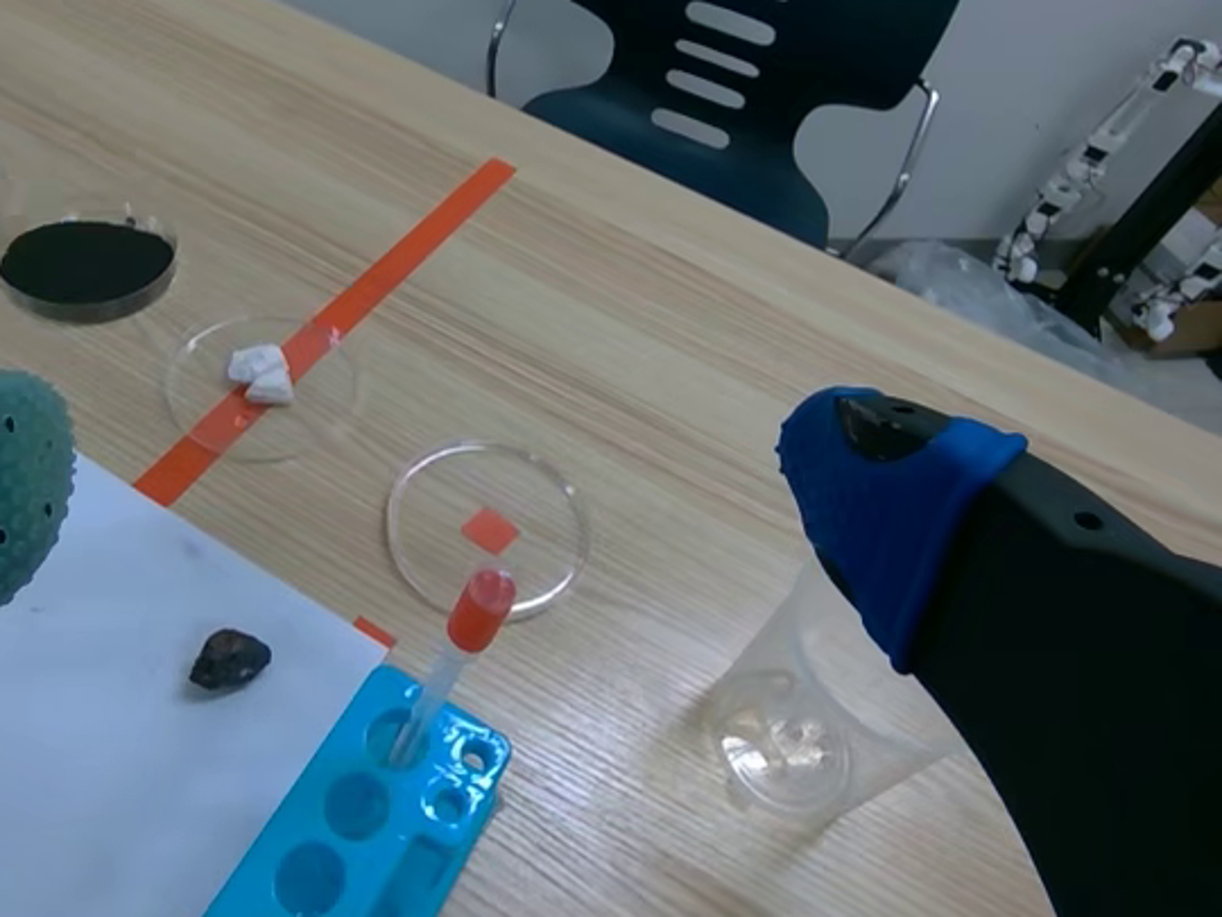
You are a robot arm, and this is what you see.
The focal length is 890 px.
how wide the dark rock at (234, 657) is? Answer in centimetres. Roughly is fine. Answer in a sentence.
That'd be about 2 centimetres.
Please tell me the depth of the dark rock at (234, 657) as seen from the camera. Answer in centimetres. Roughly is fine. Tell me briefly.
32 centimetres or so.
